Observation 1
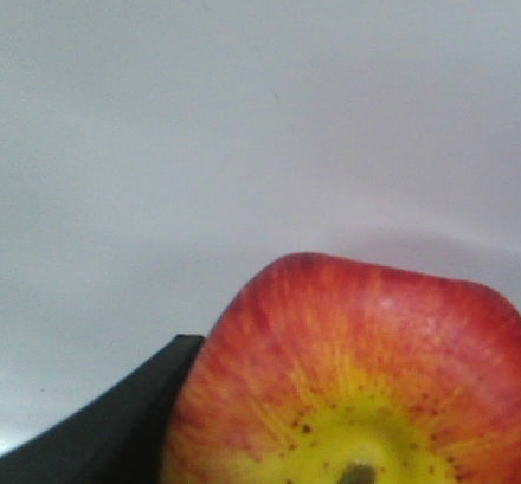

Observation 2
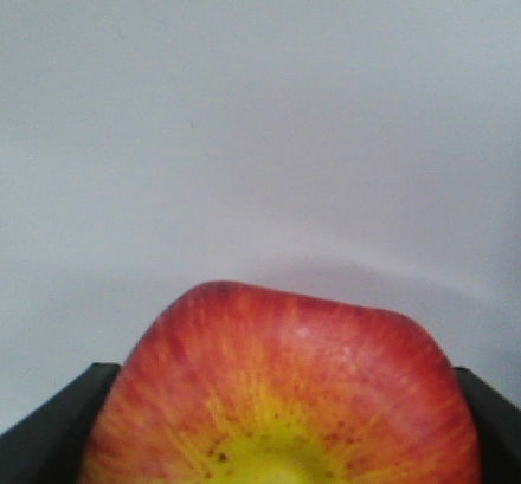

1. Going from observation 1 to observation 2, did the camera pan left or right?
right
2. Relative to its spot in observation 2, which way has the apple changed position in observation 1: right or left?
right
